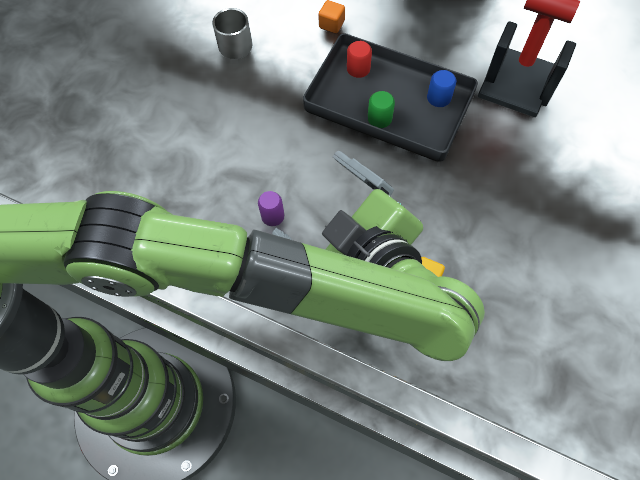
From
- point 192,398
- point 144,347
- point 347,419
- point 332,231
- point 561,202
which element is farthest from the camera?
point 192,398

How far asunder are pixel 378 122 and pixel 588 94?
1.047 feet

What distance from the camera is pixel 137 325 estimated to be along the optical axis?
1.655 metres

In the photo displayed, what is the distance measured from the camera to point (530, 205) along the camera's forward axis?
0.782m

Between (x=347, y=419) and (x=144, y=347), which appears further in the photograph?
(x=144, y=347)

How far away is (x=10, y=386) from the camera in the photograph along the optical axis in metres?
1.593

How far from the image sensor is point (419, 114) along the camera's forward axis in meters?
0.842

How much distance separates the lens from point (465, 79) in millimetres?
843

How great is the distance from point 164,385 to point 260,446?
0.377 m

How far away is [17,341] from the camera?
30.72 inches

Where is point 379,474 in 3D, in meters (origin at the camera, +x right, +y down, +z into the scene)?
(0.153, 0.602, 1.483)

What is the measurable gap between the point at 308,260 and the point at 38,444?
141.8cm

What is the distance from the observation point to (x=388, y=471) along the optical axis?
1.485m

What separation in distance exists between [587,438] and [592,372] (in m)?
0.077

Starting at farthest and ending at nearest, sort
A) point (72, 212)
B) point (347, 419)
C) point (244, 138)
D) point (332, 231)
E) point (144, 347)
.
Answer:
1. point (144, 347)
2. point (347, 419)
3. point (244, 138)
4. point (332, 231)
5. point (72, 212)

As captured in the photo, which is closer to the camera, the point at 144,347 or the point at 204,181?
the point at 204,181

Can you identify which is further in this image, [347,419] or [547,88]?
[347,419]

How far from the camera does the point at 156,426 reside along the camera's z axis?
4.335 ft

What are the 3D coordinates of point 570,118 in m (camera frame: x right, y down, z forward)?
(0.363, -0.176, 0.838)

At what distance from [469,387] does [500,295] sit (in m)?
0.125

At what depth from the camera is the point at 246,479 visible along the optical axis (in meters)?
1.484

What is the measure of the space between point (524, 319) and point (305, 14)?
0.578m

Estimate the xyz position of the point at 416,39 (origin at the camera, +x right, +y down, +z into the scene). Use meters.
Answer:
(0.151, -0.313, 0.903)
